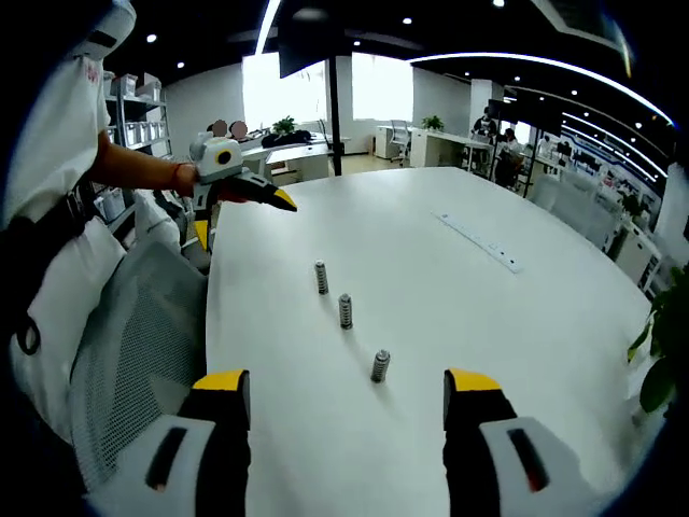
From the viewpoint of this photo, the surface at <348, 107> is 391 cm away.
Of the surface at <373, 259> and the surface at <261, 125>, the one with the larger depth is the surface at <261, 125>.
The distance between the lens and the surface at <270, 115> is 345 cm.
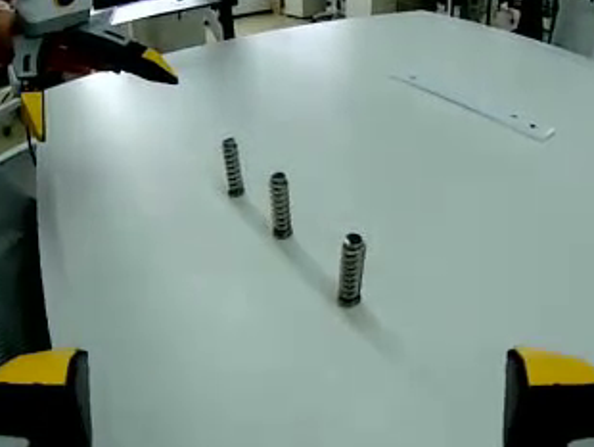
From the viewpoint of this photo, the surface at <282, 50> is 82 cm away.
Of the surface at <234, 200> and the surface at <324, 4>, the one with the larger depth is the surface at <324, 4>.
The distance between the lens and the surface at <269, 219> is 37 cm.
